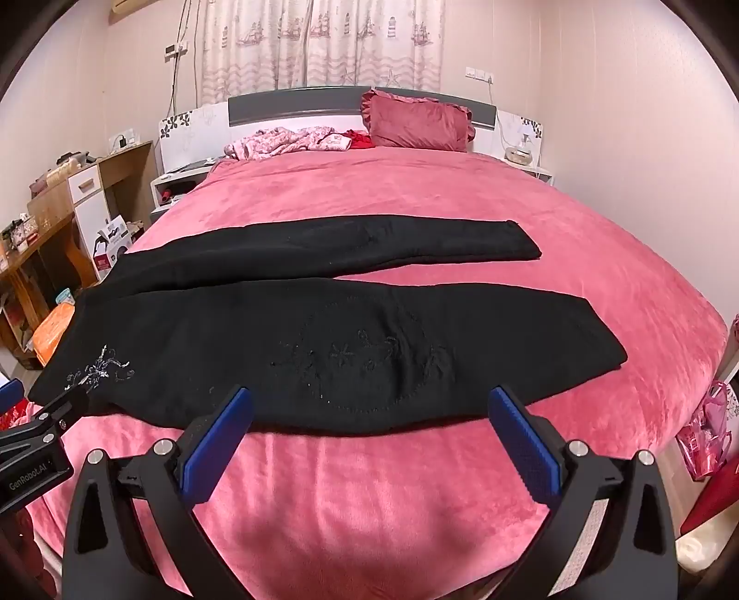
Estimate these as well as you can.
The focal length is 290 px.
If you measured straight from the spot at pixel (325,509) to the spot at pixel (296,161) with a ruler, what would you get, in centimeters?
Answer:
roughly 122.5 cm
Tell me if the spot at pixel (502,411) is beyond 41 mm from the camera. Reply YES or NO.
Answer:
YES
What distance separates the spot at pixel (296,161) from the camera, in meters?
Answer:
roughly 1.069 m
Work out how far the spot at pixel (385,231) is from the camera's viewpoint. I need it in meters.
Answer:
roughly 0.463 m
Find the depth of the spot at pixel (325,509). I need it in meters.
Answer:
roughly 0.168 m
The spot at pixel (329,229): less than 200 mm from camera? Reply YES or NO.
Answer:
NO
